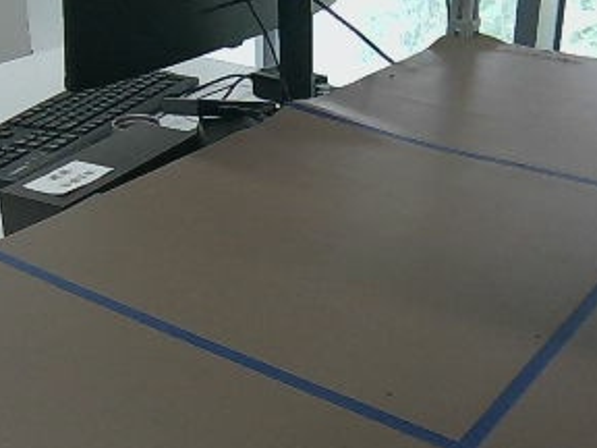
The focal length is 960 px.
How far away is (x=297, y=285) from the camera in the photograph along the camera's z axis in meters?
0.675

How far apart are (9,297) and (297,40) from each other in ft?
1.835

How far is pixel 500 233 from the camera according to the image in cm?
75.4

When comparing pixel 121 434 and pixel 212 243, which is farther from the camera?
pixel 212 243

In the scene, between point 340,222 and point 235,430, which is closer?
point 235,430

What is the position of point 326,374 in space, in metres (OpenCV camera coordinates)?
(0.017, 0.090, 0.574)

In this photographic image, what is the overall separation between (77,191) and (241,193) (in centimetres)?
17.5

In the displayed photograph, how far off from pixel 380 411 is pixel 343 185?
1.065ft

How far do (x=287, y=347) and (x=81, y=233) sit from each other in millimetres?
228

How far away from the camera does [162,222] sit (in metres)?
0.764

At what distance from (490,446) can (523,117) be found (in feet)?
1.831

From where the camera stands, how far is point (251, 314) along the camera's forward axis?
0.639m

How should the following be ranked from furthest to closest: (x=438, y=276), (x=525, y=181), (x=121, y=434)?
(x=525, y=181)
(x=438, y=276)
(x=121, y=434)

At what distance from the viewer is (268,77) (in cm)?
126.3

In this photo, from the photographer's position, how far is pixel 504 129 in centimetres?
97.2

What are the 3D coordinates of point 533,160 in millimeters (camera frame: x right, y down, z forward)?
(216, -58, 891)

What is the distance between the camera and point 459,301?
656 millimetres

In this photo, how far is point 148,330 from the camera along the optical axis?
618 mm

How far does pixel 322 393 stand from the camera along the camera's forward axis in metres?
0.560

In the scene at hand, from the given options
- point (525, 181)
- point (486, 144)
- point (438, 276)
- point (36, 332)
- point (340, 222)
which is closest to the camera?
point (36, 332)

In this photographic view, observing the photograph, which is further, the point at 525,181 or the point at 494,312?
the point at 525,181

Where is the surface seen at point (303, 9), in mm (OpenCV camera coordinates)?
(6, -243, 1093)

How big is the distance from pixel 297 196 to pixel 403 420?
0.317m
